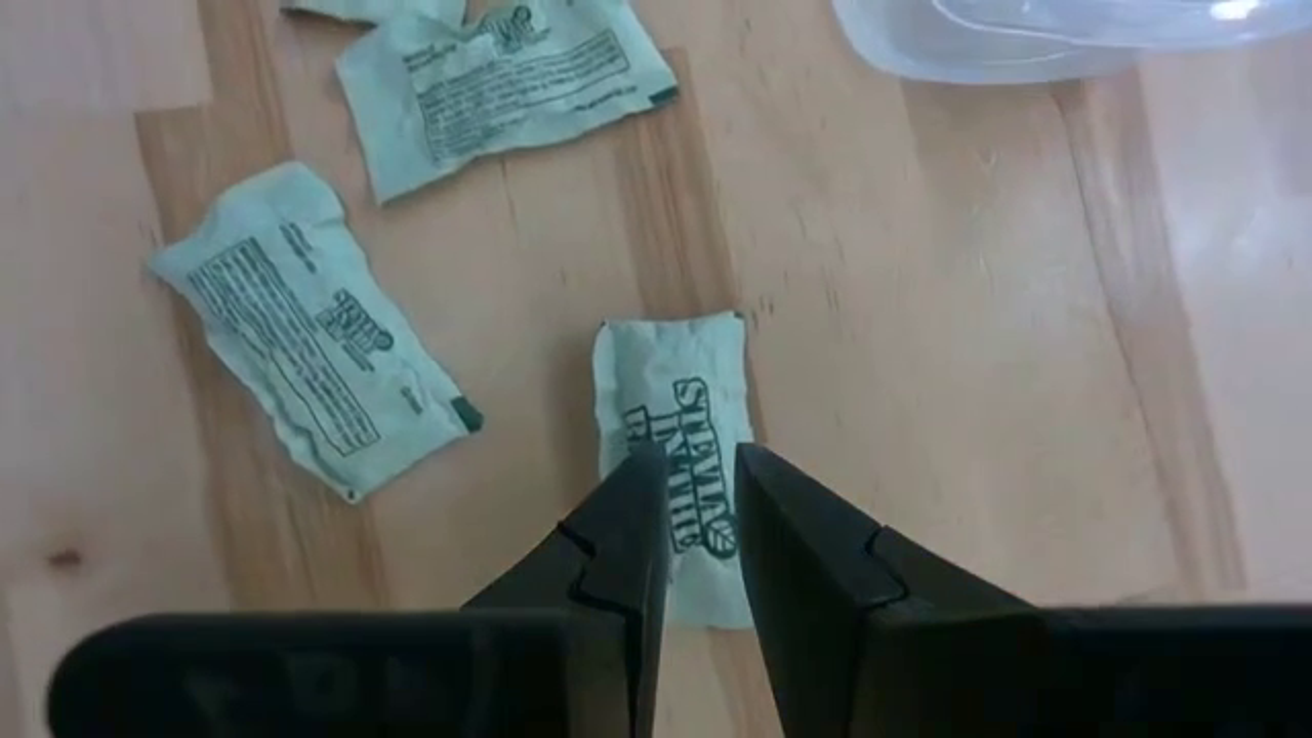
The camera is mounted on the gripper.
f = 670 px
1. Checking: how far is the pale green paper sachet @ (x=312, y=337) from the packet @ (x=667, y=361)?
6.1 centimeters
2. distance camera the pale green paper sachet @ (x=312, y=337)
11.4 centimeters
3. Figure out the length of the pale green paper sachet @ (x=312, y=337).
5.6 centimeters
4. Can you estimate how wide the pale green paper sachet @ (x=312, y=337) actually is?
2.7 centimeters
